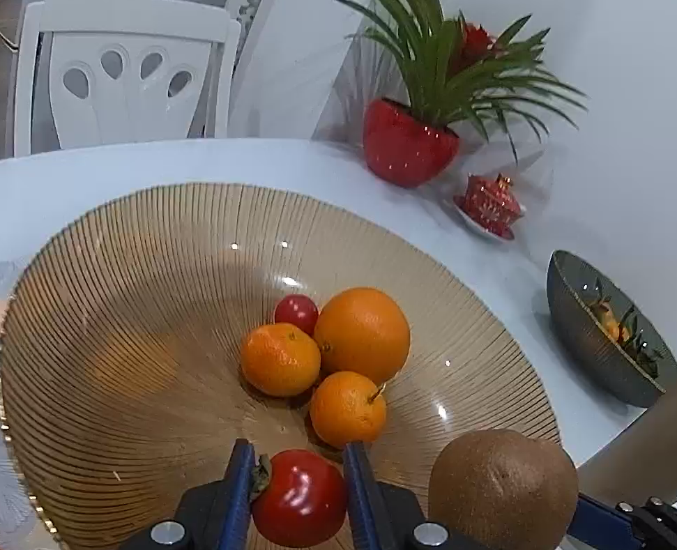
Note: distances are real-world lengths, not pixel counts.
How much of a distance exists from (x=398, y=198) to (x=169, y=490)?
20.77 inches

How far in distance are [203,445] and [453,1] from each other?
2.634 ft

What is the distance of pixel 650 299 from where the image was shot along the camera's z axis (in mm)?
556

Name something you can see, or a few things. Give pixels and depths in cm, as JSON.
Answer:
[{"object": "small red fruit", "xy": [295, 312], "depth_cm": 25.5}, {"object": "red tomato", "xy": [301, 501], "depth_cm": 9.9}, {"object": "ribbed amber bowl", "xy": [130, 319], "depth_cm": 20.7}, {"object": "brown kiwi", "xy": [503, 494], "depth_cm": 11.2}]

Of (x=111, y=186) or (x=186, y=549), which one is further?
(x=111, y=186)

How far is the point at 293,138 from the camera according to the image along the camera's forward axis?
2.323 feet

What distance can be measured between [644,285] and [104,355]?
71.0cm

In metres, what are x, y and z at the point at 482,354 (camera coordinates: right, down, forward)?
(0.092, 0.047, 0.259)

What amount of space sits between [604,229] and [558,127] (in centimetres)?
17.6

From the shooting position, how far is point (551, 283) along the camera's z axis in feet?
1.573

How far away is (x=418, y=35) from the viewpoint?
1.749 ft

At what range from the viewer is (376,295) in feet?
0.794

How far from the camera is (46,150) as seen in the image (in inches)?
20.21

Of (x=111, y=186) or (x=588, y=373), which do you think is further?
(x=588, y=373)

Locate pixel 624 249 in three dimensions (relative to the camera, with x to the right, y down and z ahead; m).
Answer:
(0.454, -0.060, 0.576)

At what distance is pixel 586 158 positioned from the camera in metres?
0.591

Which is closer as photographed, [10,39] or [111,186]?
[111,186]

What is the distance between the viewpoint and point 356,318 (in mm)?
232
